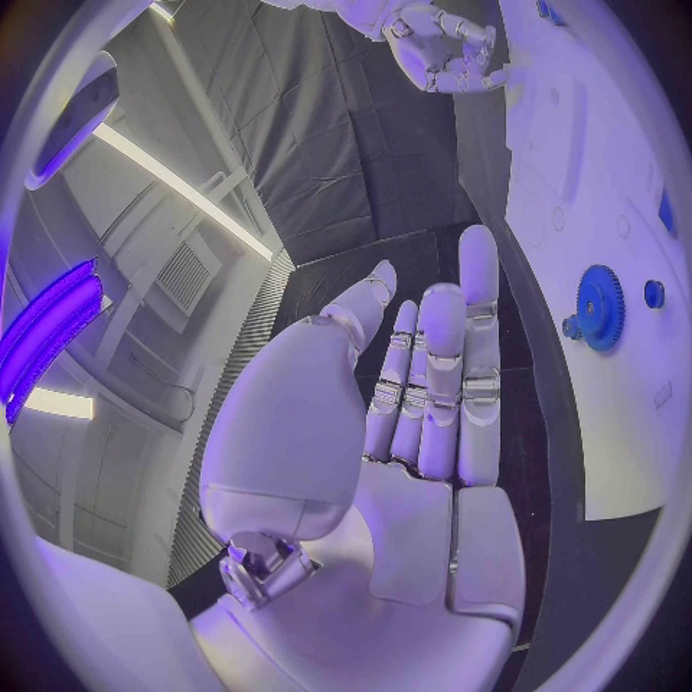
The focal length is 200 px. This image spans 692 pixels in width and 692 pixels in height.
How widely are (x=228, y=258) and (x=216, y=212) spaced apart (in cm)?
80.4

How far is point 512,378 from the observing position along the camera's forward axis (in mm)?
647

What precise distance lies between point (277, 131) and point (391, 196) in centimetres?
75.7

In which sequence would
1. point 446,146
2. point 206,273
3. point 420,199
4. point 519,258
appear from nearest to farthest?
point 519,258 → point 446,146 → point 420,199 → point 206,273

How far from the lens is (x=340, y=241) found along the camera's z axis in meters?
1.344

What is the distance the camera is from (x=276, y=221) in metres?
1.263

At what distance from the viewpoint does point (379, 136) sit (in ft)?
2.676

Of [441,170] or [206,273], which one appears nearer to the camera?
[441,170]

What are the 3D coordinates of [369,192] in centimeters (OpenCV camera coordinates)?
(12.8, -75.4, 106.1)

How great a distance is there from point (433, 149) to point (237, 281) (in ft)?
7.007

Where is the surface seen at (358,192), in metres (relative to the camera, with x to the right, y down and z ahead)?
(0.058, -0.759, 1.071)

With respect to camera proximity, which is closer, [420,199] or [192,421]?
[420,199]

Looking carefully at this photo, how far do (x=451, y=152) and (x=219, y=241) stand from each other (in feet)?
7.837

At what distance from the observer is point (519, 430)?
0.553m

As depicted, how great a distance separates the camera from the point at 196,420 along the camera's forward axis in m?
1.364

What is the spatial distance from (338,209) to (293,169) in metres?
0.357

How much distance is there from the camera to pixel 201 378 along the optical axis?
5.032ft

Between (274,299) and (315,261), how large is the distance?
41.6 cm

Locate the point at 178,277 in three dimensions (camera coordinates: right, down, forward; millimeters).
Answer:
(-1765, -573, 1535)

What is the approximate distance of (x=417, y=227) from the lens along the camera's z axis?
117.1cm

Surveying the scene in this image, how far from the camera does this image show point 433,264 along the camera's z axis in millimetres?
1025

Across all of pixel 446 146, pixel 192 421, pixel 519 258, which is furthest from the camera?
pixel 192 421

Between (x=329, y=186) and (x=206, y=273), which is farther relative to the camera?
(x=206, y=273)
